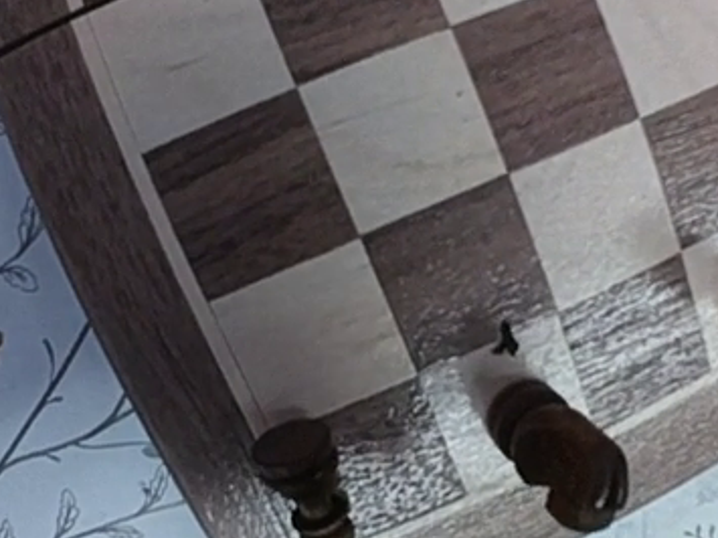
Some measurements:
**Which is farther away in this picture, point (676, 431) or point (142, 225)?**
point (676, 431)

**how far apart point (662, 94) and point (69, 431)
[centimeters]**
roughly 15.3cm

**Point (75, 231) vs point (69, 431), which is nearer the lens?**
point (75, 231)

**What's the depth of point (662, 94) in this frame, in centimeters?**
roughly 12.8cm

**How far does point (142, 225) sit from point (75, 231), in centimeters?**
roughly 1.3cm

